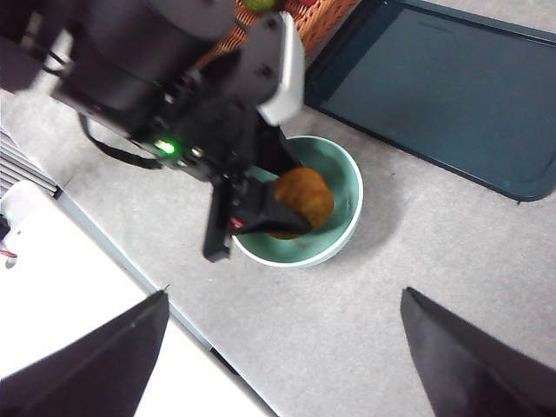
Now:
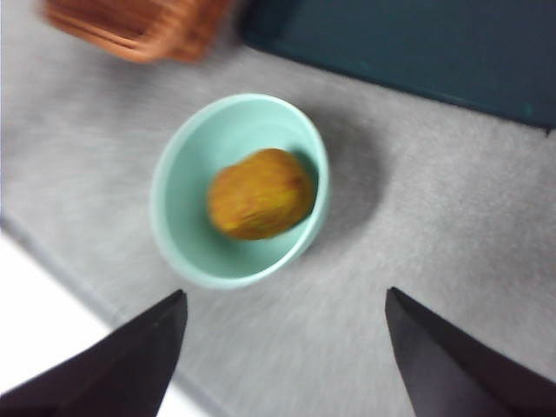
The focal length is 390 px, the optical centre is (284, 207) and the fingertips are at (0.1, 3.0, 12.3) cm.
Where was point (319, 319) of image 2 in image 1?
[332, 313]
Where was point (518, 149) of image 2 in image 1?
[496, 211]
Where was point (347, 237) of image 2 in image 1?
[362, 255]
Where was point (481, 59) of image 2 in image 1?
[478, 144]
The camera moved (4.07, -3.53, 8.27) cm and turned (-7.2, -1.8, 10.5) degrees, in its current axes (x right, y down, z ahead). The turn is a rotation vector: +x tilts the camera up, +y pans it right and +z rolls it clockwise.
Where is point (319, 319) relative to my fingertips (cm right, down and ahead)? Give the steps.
Same point in image 1: (332, 313)
Lens distortion: small
Without the rotation = (332, 313) rotated by (7.2, 1.8, -10.5) degrees = (357, 251)
Shift in y = 251 - 319 = -68 px
Pixels from centre = 251 - 207 = 44 px
Depth = (focal length × move down - pixels from centre × move ahead) / shift = (390 × (-3.53) - 44 × 8.27) / (-68) = (-1376.7 - 363.88) / (-68) = -1740.58 / (-68) = 25.6 cm
Right of the camera = (x - centre x) × depth / focal length = (319 - 284) × 25.6 / 390 = 2.3 cm
Down from the camera = (y - centre y) × depth / focal length = (319 - 207) × 25.6 / 390 = 7.4 cm
Offset = (right, down, depth) - fingertips = (2.3, 7.4, 25.6) - (0.1, 3.0, 12.3) = (2.2, 4.4, 13.3) cm
Is that point where the fingertips would close? no
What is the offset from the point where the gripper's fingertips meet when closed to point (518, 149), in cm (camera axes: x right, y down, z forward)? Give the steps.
Same point in image 1: (496, 211)
Lens distortion: small
Without the rotation = (496, 211) rotated by (7.2, 1.8, -10.5) degrees = (508, 120)
Shift in y = 120 - 149 = -29 px
Pixels from centre = 120 - 207 = -87 px
Depth = (focal length × move down - pixels from centre × move ahead) / shift = (390 × (-3.53) - (-87) × 8.27) / (-29) = (-1376.7 - (-719.49)) / (-29) = -657.21 / (-29) = 22.7 cm
Right of the camera ≈ 13.4 cm
Down from the camera ≈ -3.3 cm
Offset = (right, down, depth) - fingertips = (13.4, -3.3, 22.7) - (0.1, 3.0, 12.3) = (13.3, -6.3, 10.4) cm
Is that point where the fingertips would close? no
